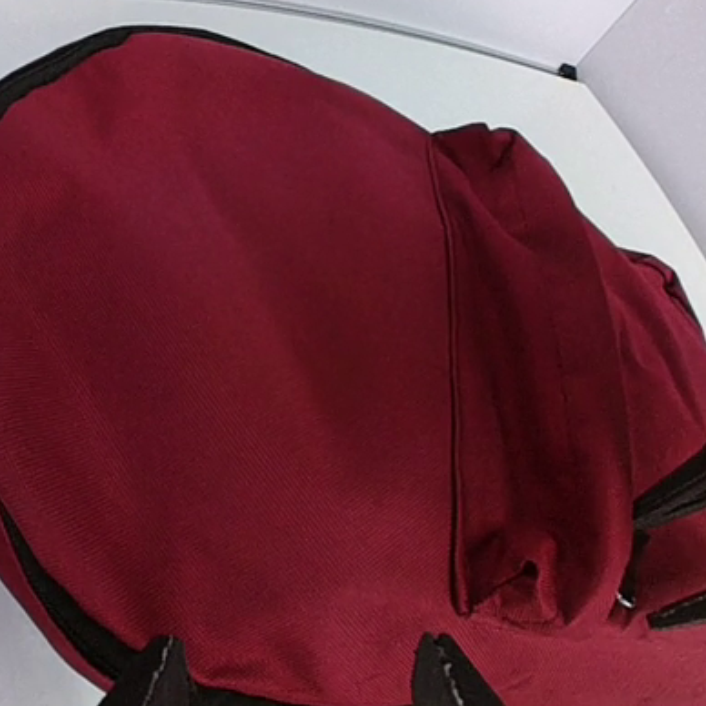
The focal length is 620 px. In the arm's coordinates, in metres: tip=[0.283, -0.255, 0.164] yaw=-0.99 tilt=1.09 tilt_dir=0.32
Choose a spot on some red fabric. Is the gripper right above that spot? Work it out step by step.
Red fabric: at (297, 368)
Spot straight below the gripper: (129, 676)
Error right in the picture ≈ 0.022 m
Error up in the picture ≈ 0.090 m
Picture right, in the arm's axes = (cos(yaw), sin(yaw)) = (cos(-0.99), sin(-0.99)) = (0.549, -0.836)
Picture up, in the arm's axes = (-sin(yaw), cos(yaw)) = (0.836, 0.549)
Move = error right × picture right + error up × picture up = 0.022 × (0.549, -0.836) + 0.090 × (0.836, 0.549) = (0.087, 0.031) m
Target = tip + move = (0.283, -0.255) + (0.087, 0.031) = (0.370, -0.224) m
Distance to move = √(0.087² + 0.031²) = 0.092 m
Lined up (within 0.02 m)? 0.092 ≥ 0.02, so no
